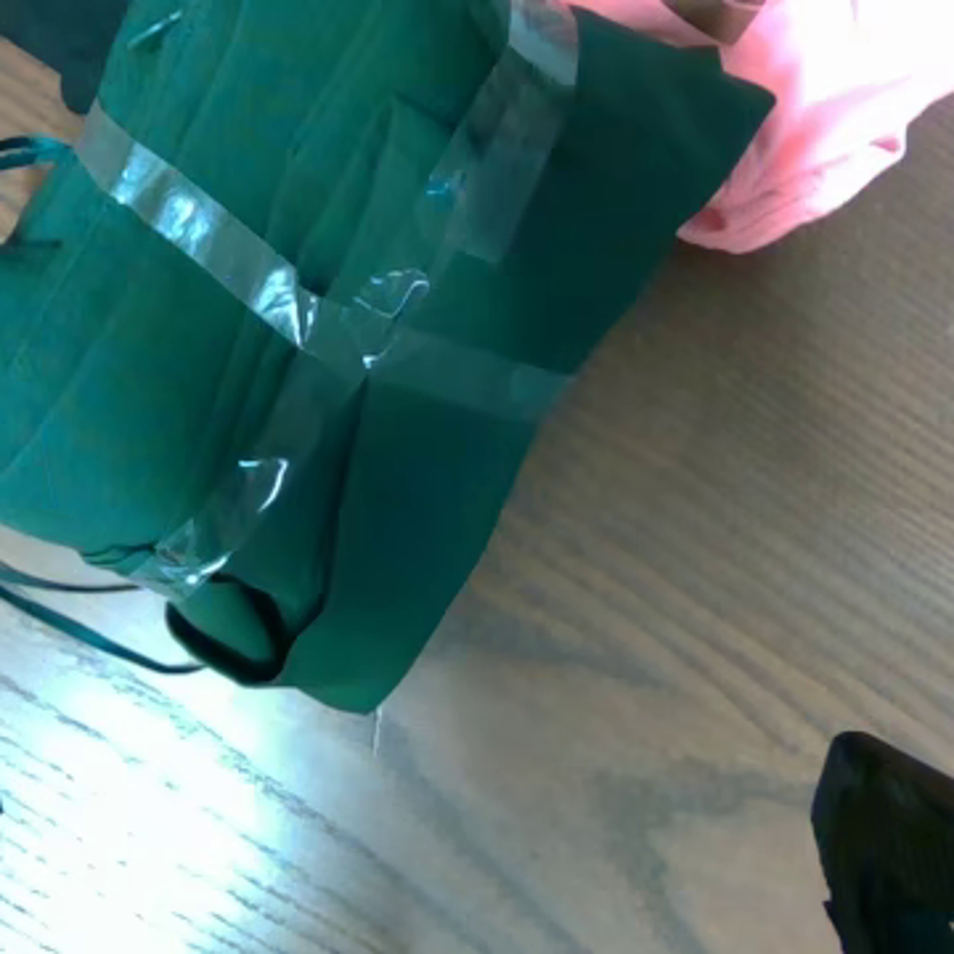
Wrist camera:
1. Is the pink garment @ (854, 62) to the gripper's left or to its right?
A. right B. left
A.
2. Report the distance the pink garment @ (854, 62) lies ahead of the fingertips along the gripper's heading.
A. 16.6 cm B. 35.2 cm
A.
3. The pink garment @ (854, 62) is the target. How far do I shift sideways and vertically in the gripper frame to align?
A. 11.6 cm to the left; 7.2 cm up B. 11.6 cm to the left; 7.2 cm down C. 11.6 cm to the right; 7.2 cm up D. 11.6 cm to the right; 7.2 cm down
C.
